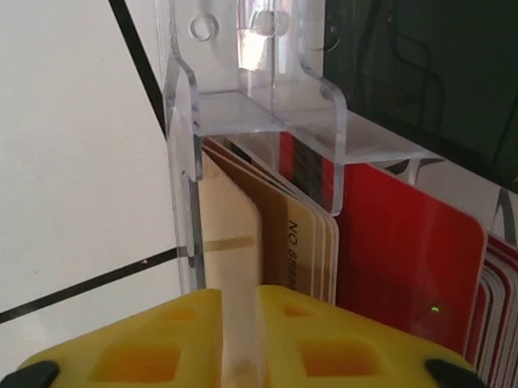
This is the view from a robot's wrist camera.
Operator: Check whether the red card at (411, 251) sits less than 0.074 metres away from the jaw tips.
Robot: Yes.
